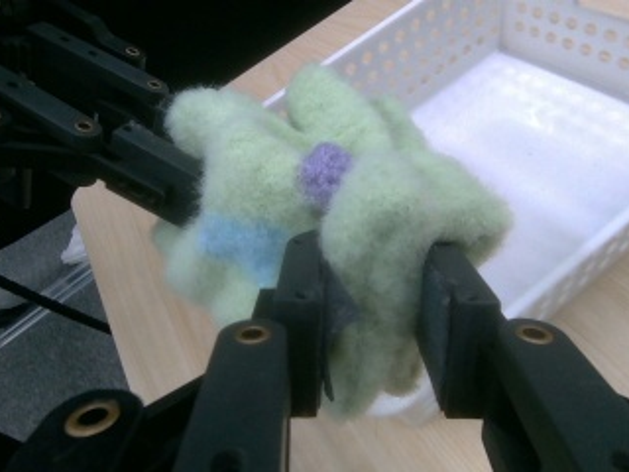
The purple pompom at (327, 164) has a depth from the camera of 96 mm.
